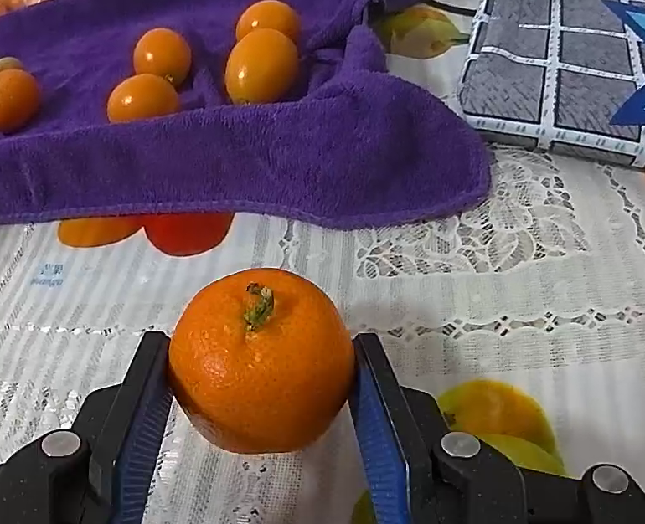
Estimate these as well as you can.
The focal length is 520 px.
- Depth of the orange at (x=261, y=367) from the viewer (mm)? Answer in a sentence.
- It's roughly 101 mm from the lens.
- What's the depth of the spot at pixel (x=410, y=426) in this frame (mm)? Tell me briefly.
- 87 mm or so.
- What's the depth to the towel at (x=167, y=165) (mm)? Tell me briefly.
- About 186 mm from the camera.
